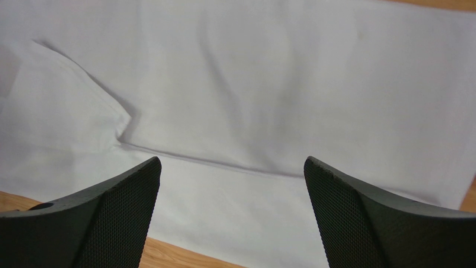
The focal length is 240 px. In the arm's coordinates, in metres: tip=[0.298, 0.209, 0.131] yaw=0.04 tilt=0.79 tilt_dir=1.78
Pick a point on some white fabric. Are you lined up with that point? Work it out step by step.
White fabric: at (255, 84)
Spot straight below the gripper: (253, 137)
Gap right in the picture ≈ 0.001 m
Gap up in the picture ≈ 0.058 m
Picture right, in the arm's axes = (cos(yaw), sin(yaw)) = (cos(0.04), sin(0.04)) = (0.999, 0.040)
Picture up, in the arm's axes = (-sin(yaw), cos(yaw)) = (-0.040, 0.999)
Move = gap right · picture right + gap up · picture up = 0.001 · (0.999, 0.040) + 0.058 · (-0.040, 0.999) = (-0.001, 0.058) m
New position = tip + move = (0.298, 0.209) + (-0.001, 0.058) = (0.297, 0.267) m
Length of the move = √((-0.001)² + 0.058²) = 0.058 m
Lined up (within 0.02 m)? 0.058 ≥ 0.02, so no
